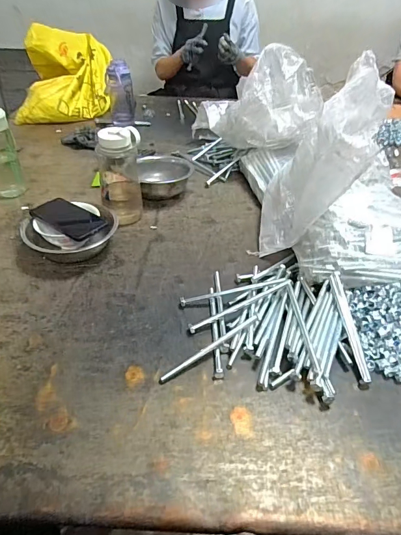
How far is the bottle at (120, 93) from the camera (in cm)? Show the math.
Edge pixels: (115, 59), (125, 126)
Actual span ≈ 22.0 cm
Span in the image = √((125 − 115)² + (126 − 59)²) = 68 px
Focal length ≈ 380 px
Depth = focal length × actual span ÷ span in the image = 380 × 22.0 ÷ 68 = 122.9 cm
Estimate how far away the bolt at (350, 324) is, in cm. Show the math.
Edge pixels: (332, 273), (367, 387)
Actual span ≈ 19.6 cm
Span in the image = √((367 − 332)² + (387 − 273)²) = 119 px
Depth = focal length × actual span ÷ span in the image = 380 × 19.6 ÷ 119 = 62.6 cm
